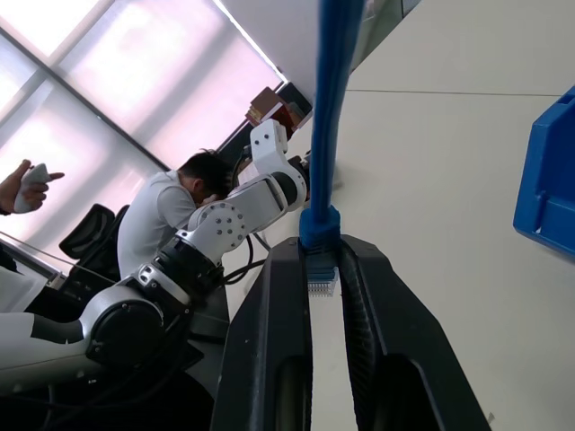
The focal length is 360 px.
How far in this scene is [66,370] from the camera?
0.924ft

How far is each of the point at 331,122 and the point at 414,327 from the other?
0.130ft

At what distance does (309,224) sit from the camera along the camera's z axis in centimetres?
9.0

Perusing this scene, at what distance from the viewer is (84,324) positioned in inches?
11.58

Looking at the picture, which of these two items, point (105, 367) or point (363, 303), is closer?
point (363, 303)

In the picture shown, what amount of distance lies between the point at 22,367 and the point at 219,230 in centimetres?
18.7

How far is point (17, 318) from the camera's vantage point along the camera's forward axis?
28.3 centimetres

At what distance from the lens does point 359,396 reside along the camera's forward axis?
0.066m

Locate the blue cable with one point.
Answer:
[334, 108]

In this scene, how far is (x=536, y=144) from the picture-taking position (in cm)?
18.3

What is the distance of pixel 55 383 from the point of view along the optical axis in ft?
0.950

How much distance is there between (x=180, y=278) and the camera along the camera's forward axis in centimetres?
32.8

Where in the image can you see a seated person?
(166, 221)

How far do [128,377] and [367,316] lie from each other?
0.346 meters

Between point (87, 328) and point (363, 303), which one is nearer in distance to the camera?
point (363, 303)

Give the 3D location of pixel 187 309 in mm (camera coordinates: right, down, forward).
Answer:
(-91, 88, 334)

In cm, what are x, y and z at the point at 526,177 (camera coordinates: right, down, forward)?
(13.4, -2.1, 19.4)

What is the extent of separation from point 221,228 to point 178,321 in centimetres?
9.8
